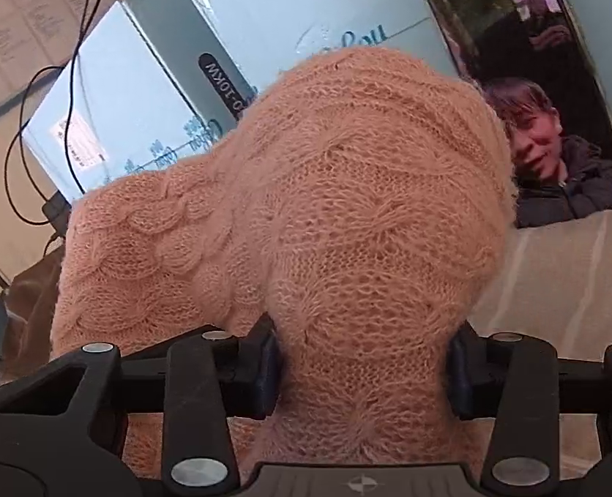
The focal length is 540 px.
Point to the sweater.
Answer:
(345,192)

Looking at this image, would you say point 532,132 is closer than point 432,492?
No

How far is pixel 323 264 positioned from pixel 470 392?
0.130 feet

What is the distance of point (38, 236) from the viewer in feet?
6.886

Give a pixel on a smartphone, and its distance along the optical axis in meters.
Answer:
[531,84], 0.269 meters

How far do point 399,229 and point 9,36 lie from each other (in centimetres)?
250.7

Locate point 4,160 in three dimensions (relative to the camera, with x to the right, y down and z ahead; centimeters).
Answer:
(-126.9, -32.7, 201.6)

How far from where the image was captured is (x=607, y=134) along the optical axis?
0.836ft

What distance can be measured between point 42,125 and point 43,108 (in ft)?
0.154

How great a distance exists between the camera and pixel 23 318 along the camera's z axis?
1.735 feet

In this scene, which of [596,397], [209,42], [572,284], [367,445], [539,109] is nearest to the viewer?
[596,397]

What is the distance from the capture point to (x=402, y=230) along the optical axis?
0.112 m

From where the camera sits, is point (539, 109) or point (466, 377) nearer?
point (466, 377)

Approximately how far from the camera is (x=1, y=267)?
1.971 m

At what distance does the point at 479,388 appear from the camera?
0.094 m

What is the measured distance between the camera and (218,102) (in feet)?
1.505

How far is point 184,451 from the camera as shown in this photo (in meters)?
0.066

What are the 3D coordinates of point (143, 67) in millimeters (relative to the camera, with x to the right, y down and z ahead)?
(-145, -154, 446)

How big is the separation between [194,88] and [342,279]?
0.377 m
